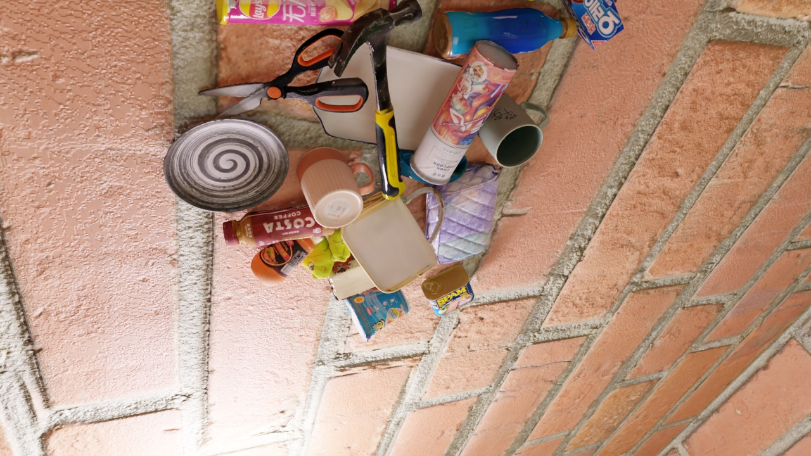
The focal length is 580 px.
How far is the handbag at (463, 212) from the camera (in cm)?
108.4
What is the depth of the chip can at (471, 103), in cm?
85.0
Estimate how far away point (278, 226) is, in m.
0.919
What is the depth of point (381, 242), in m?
0.971
